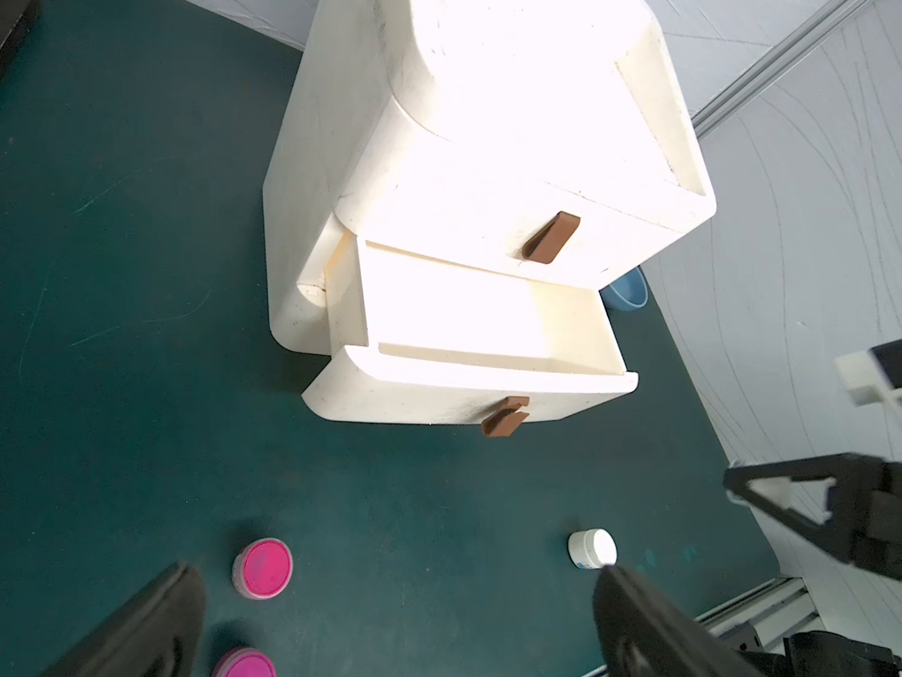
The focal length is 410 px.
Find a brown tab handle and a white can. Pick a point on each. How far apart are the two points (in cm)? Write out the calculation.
Brown tab handle: pixel (551, 238), depth ≈ 26.4 cm
White can: pixel (592, 544), depth ≈ 40.9 cm
Offset across the image ≈ 26.3 cm
Depth offset = 40.9 − 26.4 = 14.5 cm
Distance = √(offset across the image² + depth offset²) = √(26.3² + 14.5²) = 30.0 cm
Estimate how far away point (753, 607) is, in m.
0.53
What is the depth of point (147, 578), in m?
0.26
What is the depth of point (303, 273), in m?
0.28
